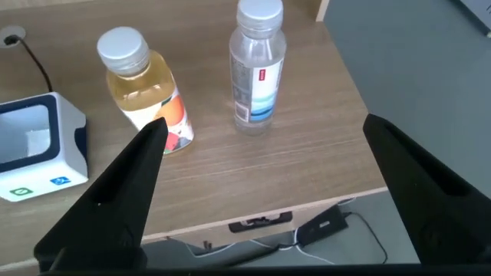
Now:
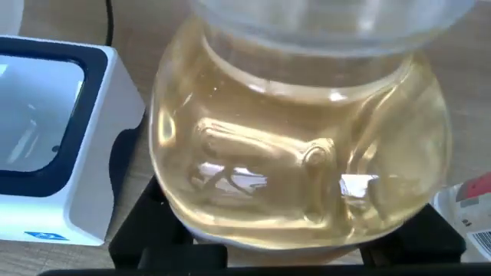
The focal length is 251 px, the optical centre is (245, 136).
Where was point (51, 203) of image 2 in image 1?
[56, 160]
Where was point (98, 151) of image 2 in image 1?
[67, 137]
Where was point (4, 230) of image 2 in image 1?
[41, 184]
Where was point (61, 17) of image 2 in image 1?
[12, 83]
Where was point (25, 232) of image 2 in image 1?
[50, 181]
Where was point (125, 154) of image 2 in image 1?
[82, 139]
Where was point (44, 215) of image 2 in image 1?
[56, 166]
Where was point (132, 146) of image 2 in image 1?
[85, 135]
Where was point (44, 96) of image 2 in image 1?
[32, 124]
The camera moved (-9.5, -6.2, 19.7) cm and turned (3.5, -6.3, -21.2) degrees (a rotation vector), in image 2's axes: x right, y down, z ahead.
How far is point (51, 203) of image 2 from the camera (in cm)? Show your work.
Match in image 1: (56, 160)
Lens distortion: small
Without the rotation = (56, 160) rotated by (-3.5, 6.3, 21.2) degrees = (97, 113)
Shift in y = 113 - 203 = -90 px
Pixels from centre = 113 - 136 = -23 px
Depth = (focal length · move down - pixels from centre · move ahead) / shift = (251 · (-6.2) - (-23) · 19.7) / (-90) = (-1556.2 - (-453.1)) / (-90) = -1103.1 / (-90) = 12.3 cm
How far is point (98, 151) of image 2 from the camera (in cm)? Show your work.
Match in image 1: (67, 137)
Lens distortion: small
Without the rotation = (67, 137) rotated by (-3.5, 6.3, 21.2) degrees = (114, 96)
Shift in y = 96 - 151 = -55 px
Pixels from centre = 96 - 136 = -40 px
Depth = (focal length · move down - pixels from centre · move ahead) / shift = (251 · (-6.2) - (-40) · 19.7) / (-55) = (-1556.2 - (-788)) / (-55) = -768.2 / (-55) = 14.0 cm
